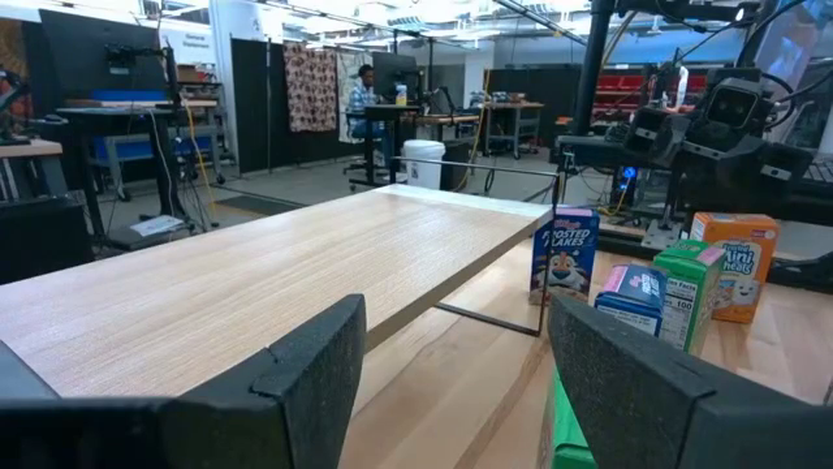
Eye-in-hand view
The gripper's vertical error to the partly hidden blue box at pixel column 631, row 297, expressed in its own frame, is 7.9 cm down.
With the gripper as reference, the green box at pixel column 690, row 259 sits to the right.
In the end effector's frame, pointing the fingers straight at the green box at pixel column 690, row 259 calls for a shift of 21.6 cm right and 8.2 cm down.
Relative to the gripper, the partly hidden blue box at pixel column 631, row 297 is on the right.
